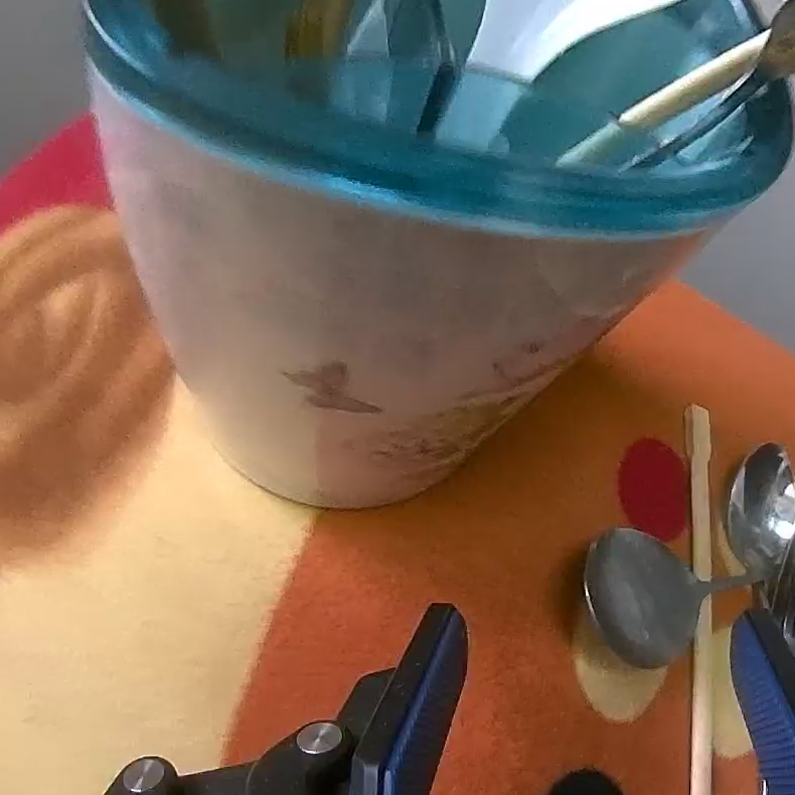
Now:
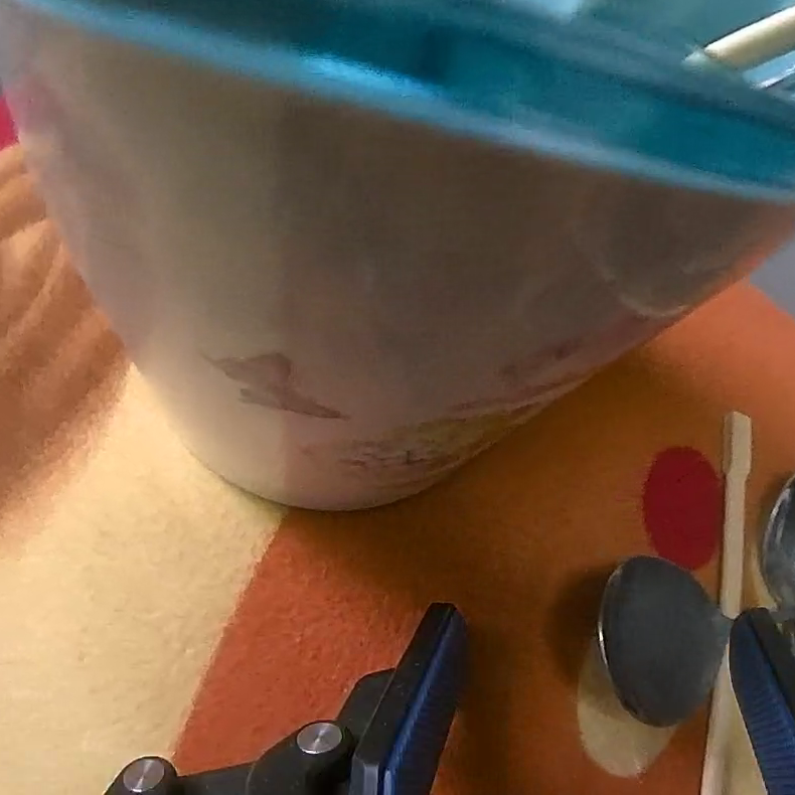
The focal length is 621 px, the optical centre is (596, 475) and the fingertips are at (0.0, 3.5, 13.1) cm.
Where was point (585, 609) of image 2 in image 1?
[575, 577]
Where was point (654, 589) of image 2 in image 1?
[632, 555]
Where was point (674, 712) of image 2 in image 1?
[656, 654]
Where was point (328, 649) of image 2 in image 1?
[358, 624]
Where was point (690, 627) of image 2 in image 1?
[668, 588]
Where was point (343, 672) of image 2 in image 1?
[370, 646]
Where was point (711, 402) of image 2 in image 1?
[672, 397]
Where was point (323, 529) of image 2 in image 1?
[351, 522]
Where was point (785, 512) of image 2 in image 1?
[745, 487]
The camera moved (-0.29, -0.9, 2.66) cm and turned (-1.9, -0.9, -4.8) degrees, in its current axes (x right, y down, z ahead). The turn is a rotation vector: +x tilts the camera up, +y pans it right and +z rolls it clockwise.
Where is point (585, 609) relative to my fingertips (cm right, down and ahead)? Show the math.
Match in image 1: (575, 577)
Lens distortion: small
Without the rotation = (575, 577) rotated by (1.9, 0.9, 4.8) degrees = (577, 554)
Shift in y = 554 − 609 = -55 px
Pixels from centre = 554 − 475 = 79 px
Depth = (focal length × move down − pixels from centre × move ahead) / shift = (621 × (-0.9) − 79 × 2.66) / (-55) = (-558.9 − 210.14) / (-55) = -769.04 / (-55) = 14.0 cm
Right of the camera = (x − centre x) × depth / focal length = (585 − 596) × 14.0 / 621 = -0.2 cm
Down from the camera = (y − centre y) × depth / focal length = (609 − 475) × 14.0 / 621 = 3.0 cm
From the fingertips = (right, down, depth) − fingertips = (-0.2, 3.0, 14.0) − (0.0, 3.5, 13.1) = (-0.2, -0.5, 0.9) cm
Would closing now pinch that exact spot? maybe
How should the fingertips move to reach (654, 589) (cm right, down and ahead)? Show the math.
Match in image 1: (632, 555)
Lens distortion: small
Without the rotation = (632, 555) rotated by (1.9, 0.9, 4.8) degrees = (636, 537)
Shift in y = 537 − 589 = -52 px
Pixels from centre = 537 − 475 = 62 px
Depth = (focal length × move down − pixels from centre × move ahead) / shift = (621 × (-0.9) − 62 × 2.66) / (-52) = (-558.9 − 164.92) / (-52) = -723.82 / (-52) = 13.9 cm
Right of the camera = (x − centre x) × depth / focal length = (654 − 596) × 13.9 / 621 = 1.3 cm
Down from the camera = (y − centre y) × depth / focal length = (589 − 475) × 13.9 / 621 = 2.6 cm
From the fingertips = (right, down, depth) − fingertips = (1.3, 2.6, 13.9) − (0.0, 3.5, 13.1) = (1.3, -0.9, 0.8) cm
Would closing now pinch that exact spot? maybe
